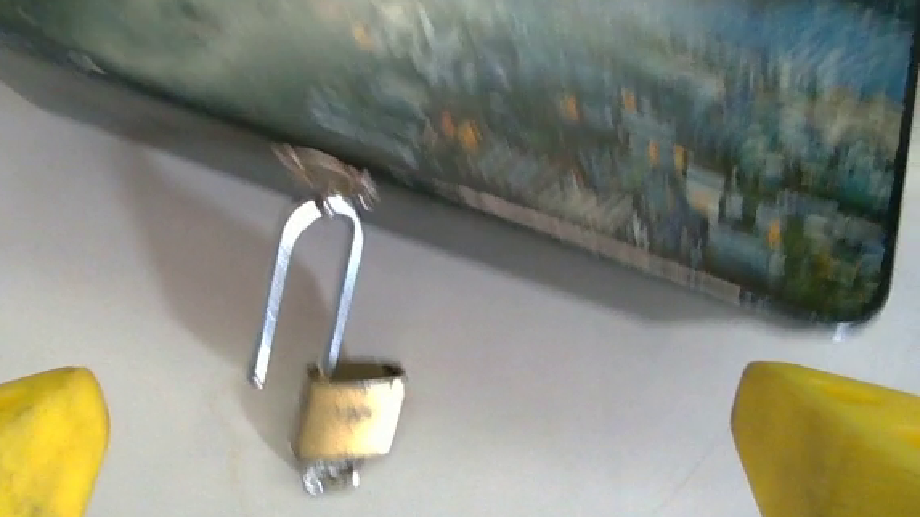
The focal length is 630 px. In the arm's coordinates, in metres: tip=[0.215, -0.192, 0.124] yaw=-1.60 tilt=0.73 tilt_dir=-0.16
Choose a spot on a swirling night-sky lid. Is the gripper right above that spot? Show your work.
Swirling night-sky lid: pixel (567, 21)
Going straight down, the gripper lands at: (381, 370)
Gap right in the picture ≈ 0.038 m
Gap up in the picture ≈ 0.077 m
Picture right, in the arm's axes = (cos(yaw), sin(yaw)) = (cos(-1.60), sin(-1.60)) = (-0.029, -1.000)
Picture up, in the arm's axes = (-sin(yaw), cos(yaw)) = (1.000, -0.029)
Move = gap right × picture right + gap up × picture up = 0.038 × (-0.029, -1.000) + 0.077 × (1.000, -0.029) = (0.076, -0.040) m
Goal = tip + move = (0.215, -0.192) + (0.076, -0.040) = (0.291, -0.232) m
Length of the move = √(0.076² + (-0.040)²) = 0.086 m
Lined up (within 0.02 m)? 0.086 ≥ 0.02, so no
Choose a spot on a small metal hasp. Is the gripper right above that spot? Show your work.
Small metal hasp: pixel (325, 167)
Going straight down, the gripper lands at: (381, 370)
Gap right in the picture ≈ -0.016 m
Gap up in the picture ≈ 0.044 m
Picture right, in the arm's axes = (cos(yaw), sin(yaw)) = (cos(-1.60), sin(-1.60)) = (-0.029, -1.000)
Picture up, in the arm's axes = (-sin(yaw), cos(yaw)) = (1.000, -0.029)
Move = gap right × picture right + gap up × picture up = -0.016 × (-0.029, -1.000) + 0.044 × (1.000, -0.029) = (0.044, 0.015) m
Goal = tip + move = (0.215, -0.192) + (0.044, 0.015) = (0.259, -0.177) m
Length of the move = √(0.044² + 0.015²) = 0.046 m
Lined up (within 0.02 m)? 0.046 ≥ 0.02, so no
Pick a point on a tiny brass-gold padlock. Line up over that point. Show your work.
Tiny brass-gold padlock: pixel (352, 410)
Going straight down, the gripper lands at: (381, 370)
Gap right in the picture ≈ -0.009 m
Gap up in the picture ≈ -0.011 m
Picture right, in the arm's axes = (cos(yaw), sin(yaw)) = (cos(-1.60), sin(-1.60)) = (-0.029, -1.000)
Picture up, in the arm's axes = (-sin(yaw), cos(yaw)) = (1.000, -0.029)
Move = gap right × picture right + gap up × picture up = -0.009 × (-0.029, -1.000) + (-0.011) × (1.000, -0.029) = (-0.011, 0.009) m
Goal = tip + move = (0.215, -0.192) + (-0.011, 0.009) = (0.204, -0.183) m
Length of the move = √((-0.011)² + 0.009²) = 0.014 m
Lined up before moving (within 0.02 m)? 0.014 < 0.02, so yes
